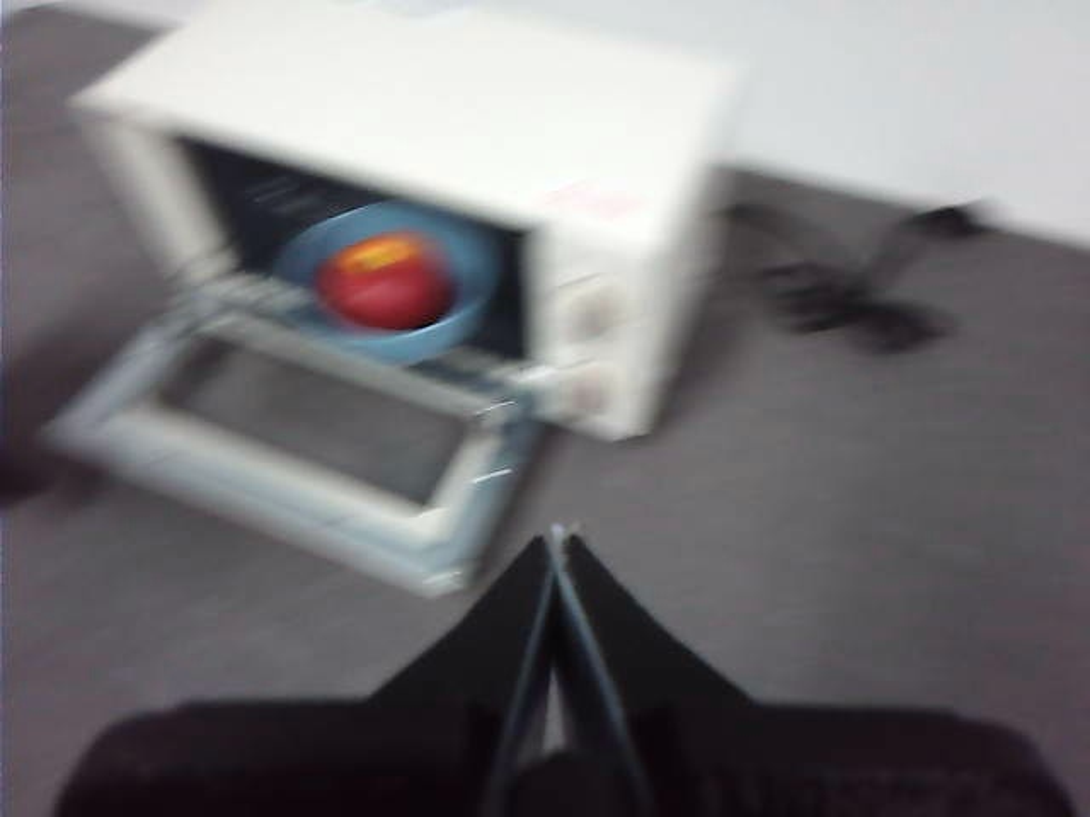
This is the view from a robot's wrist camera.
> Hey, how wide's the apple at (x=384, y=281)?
About 0.075 m across.
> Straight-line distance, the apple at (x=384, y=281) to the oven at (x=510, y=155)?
Close to 0.104 m.
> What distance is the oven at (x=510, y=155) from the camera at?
I'd estimate 0.439 m.
